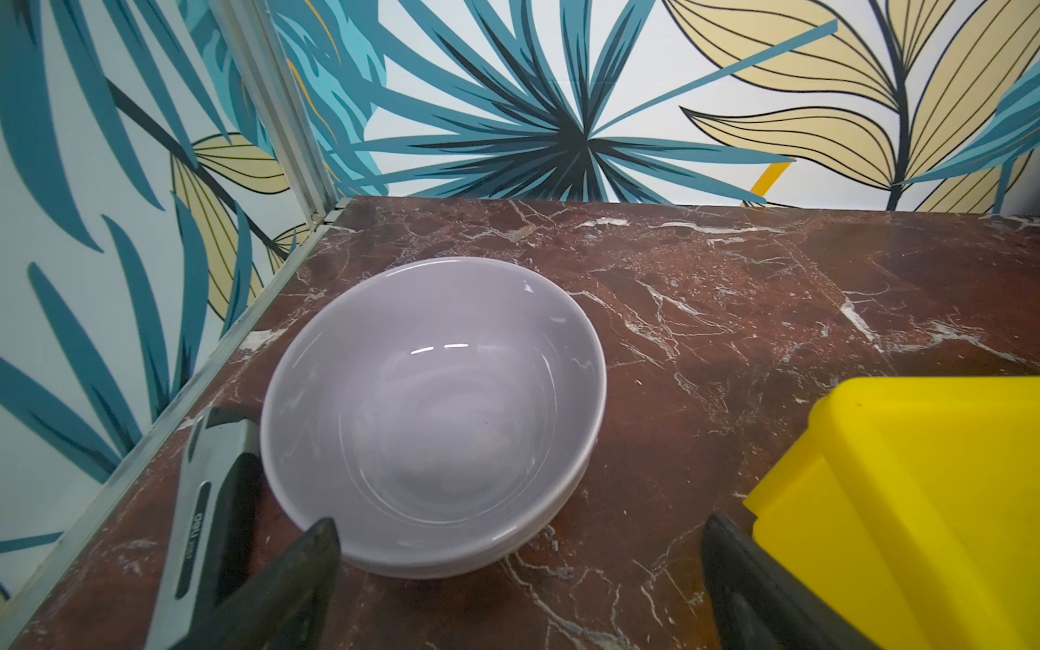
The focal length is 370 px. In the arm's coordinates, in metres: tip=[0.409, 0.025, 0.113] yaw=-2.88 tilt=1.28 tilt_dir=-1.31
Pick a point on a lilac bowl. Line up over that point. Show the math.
Lilac bowl: pixel (434, 410)
Where the gripper would land: (514, 621)
Offset right in the image ≈ -0.050 m
Offset up in the image ≈ 0.099 m
Image right, in the arm's axes = (cos(yaw), sin(yaw)) = (cos(-2.88), sin(-2.88)) = (-0.966, -0.259)
Image up, in the arm's axes = (-sin(yaw), cos(yaw)) = (0.259, -0.966)
Move = offset right × image right + offset up × image up = -0.050 × (-0.966, -0.259) + 0.099 × (0.259, -0.966) = (0.074, -0.083) m
Target = tip + move = (0.409, 0.025) + (0.074, -0.083) = (0.483, -0.058) m
Distance to move = √(0.074² + (-0.083)²) = 0.111 m
Lined up already (within 0.02 m)? 0.111 ≥ 0.02, so no
